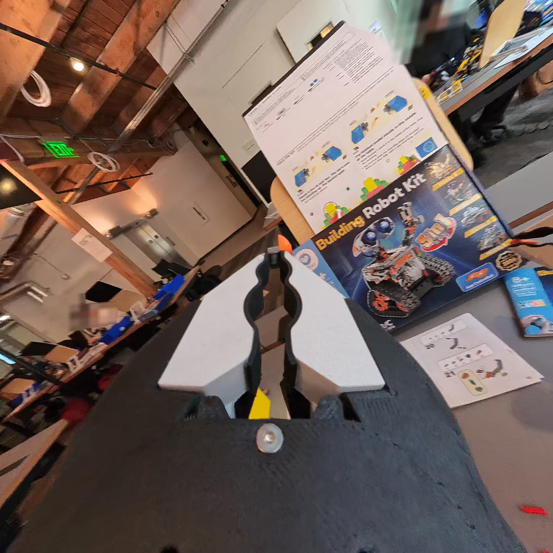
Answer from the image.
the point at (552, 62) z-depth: 2.00 m.
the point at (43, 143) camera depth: 3.08 m.
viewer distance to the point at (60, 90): 3.13 m.
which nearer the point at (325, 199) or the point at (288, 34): The point at (325, 199).
